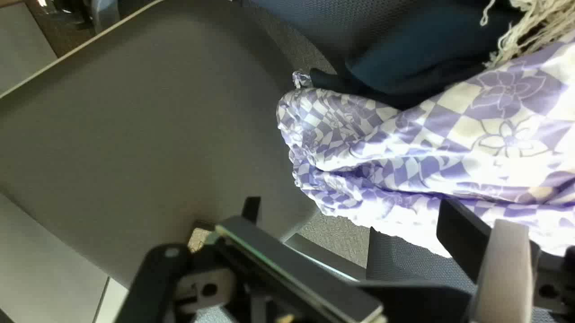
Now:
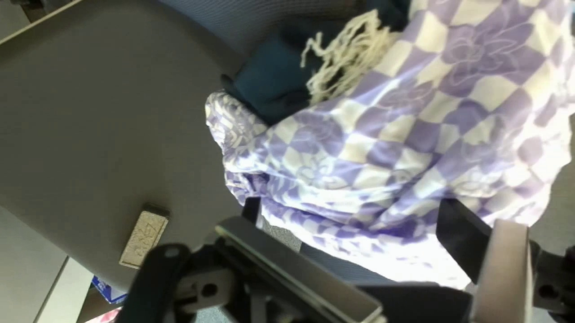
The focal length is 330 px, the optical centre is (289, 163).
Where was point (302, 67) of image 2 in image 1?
[482, 25]
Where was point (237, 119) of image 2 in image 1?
[342, 109]
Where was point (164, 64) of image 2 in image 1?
[216, 75]
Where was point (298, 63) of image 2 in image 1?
[477, 21]
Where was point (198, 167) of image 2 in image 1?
[249, 179]
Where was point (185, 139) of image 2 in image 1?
[236, 151]
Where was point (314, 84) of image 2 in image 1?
[510, 38]
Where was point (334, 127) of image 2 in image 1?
[547, 80]
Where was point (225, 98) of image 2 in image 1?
[318, 91]
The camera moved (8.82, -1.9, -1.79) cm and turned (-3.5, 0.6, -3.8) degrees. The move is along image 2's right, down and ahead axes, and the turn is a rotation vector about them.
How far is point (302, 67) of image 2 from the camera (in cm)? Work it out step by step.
Same point in image 1: (482, 25)
Lens distortion: small
Without the rotation = (482, 25) rotated by (3.5, -0.6, 3.8) degrees = (492, 15)
Disparity in x = 492 - 302 = 190 px
Pixels from centre = 492 - 289 = 203 px
Depth = (focal length * move right - pixels from centre * move ahead) / disparity = (330 * 8.82 - 203 * (-1.79)) / 190 = (2910.6 - (-363.37)) / 190 = 3273.97 / 190 = 17.2 cm
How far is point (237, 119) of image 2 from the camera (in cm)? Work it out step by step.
Same point in image 1: (342, 109)
Lens distortion: small
Without the rotation = (342, 109) rotated by (3.5, -0.6, 3.8) degrees = (343, 92)
Disparity in x = 343 - 237 = 106 px
Pixels from centre = 343 - 289 = 54 px
Depth = (focal length * move right - pixels from centre * move ahead) / disparity = (330 * 8.82 - 54 * (-1.79)) / 106 = (2910.6 - (-96.66)) / 106 = 3007.26 / 106 = 28.4 cm
